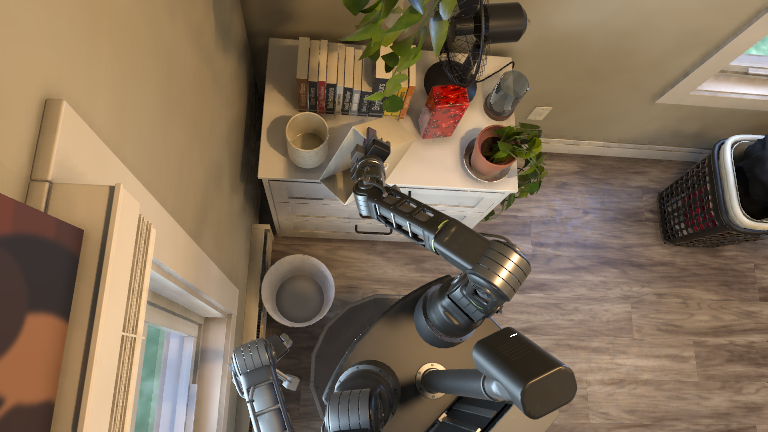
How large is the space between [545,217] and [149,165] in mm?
2058

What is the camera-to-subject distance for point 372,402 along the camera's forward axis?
1.180m

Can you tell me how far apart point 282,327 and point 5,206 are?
198.4 centimetres

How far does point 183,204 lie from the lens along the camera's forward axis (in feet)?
3.669

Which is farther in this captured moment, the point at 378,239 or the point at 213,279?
the point at 378,239

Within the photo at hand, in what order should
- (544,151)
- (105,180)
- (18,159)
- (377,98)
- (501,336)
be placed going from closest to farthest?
(18,159), (105,180), (501,336), (377,98), (544,151)

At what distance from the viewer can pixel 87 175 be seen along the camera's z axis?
61.4cm

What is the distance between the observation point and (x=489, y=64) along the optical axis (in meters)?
1.871

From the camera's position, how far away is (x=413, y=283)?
8.058ft

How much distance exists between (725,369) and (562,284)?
81.7 centimetres

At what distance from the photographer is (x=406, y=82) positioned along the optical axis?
5.202 ft

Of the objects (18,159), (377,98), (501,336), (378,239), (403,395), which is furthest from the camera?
(378,239)

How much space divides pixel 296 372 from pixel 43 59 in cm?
192.5

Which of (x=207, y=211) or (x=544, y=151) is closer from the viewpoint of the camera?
(x=207, y=211)

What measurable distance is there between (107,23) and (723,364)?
2.762 meters

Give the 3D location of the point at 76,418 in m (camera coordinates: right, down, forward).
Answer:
(-0.262, 0.172, 0.479)

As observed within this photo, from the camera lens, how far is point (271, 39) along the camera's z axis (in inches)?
70.91

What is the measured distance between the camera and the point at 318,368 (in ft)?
6.805

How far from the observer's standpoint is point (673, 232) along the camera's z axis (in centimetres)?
254.6

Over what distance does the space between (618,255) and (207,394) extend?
190.1cm

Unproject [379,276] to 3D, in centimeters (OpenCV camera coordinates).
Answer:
(-2.0, 26.3, 244.7)

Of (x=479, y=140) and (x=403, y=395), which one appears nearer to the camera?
(x=403, y=395)

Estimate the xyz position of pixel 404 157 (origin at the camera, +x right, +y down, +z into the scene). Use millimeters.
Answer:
(64, -182, 1745)
